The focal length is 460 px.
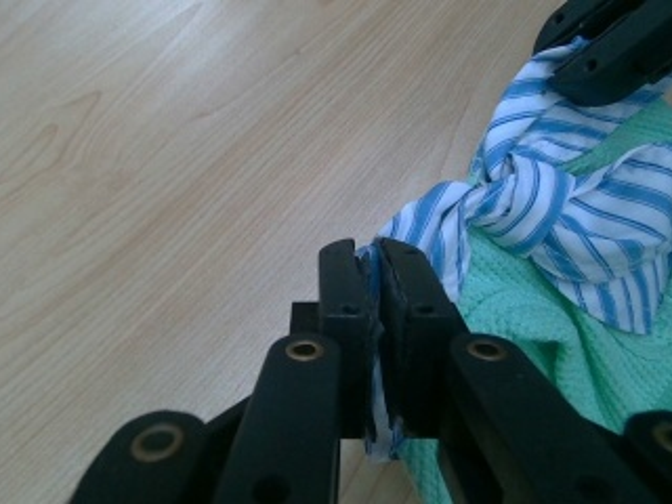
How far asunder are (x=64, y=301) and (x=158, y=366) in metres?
0.05

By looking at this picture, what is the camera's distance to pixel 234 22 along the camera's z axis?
22.6 centimetres

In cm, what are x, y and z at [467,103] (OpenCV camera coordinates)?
(5.8, -6.6, 20.5)

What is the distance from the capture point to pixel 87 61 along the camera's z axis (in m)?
0.22

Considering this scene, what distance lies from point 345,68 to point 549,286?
133mm

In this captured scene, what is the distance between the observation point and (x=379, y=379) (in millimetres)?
88

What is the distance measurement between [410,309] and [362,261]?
27mm

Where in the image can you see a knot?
[530, 204]

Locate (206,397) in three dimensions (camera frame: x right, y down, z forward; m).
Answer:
(-0.045, 0.050, 0.155)

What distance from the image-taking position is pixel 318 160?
193 mm

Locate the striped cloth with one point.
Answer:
(435, 227)

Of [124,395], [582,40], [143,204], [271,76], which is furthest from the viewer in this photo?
[271,76]

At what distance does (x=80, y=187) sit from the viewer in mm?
188

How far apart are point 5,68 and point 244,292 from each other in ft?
0.56

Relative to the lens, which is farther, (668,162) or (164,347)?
(164,347)

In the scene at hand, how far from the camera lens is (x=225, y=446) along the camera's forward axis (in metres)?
0.06

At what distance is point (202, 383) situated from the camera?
157 millimetres

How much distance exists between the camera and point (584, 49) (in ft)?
0.42

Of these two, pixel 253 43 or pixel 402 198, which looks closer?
pixel 402 198
